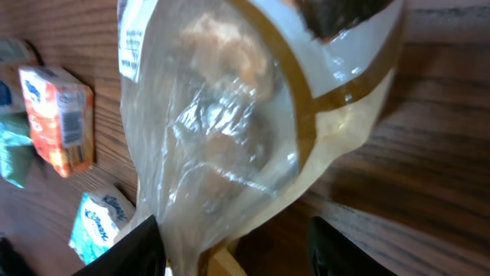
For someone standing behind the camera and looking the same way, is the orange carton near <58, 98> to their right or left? Left
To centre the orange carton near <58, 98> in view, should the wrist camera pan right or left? Left
